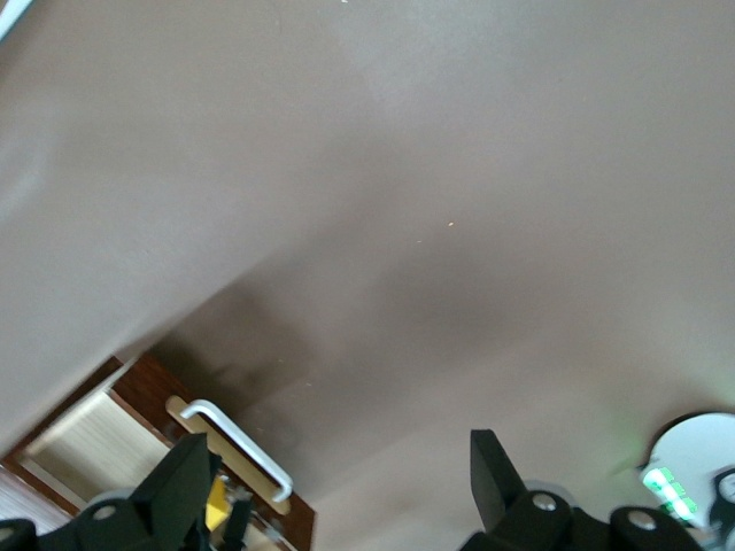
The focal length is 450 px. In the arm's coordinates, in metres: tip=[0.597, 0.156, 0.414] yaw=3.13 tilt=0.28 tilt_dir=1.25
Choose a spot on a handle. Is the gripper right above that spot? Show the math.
Handle: pixel (200, 406)
Going straight down, the gripper lands at: (386, 198)
Offset right in the picture ≈ -0.206 m
Offset up in the picture ≈ -0.206 m
Picture right, in the arm's axes = (cos(yaw), sin(yaw)) = (cos(3.13), sin(3.13)) = (-1.000, 0.012)
Picture up, in the arm's axes = (-sin(yaw), cos(yaw)) = (-0.012, -1.000)
Move = offset right × picture right + offset up × picture up = -0.206 × (-1.000, 0.012) + (-0.206) × (-0.012, -1.000) = (0.208, 0.204) m
Target = tip + move = (0.597, 0.156) + (0.208, 0.204) = (0.805, 0.360) m
Length of the move = √(0.208² + 0.204²) = 0.291 m
Lined up (within 0.02 m)? 0.291 ≥ 0.02, so no
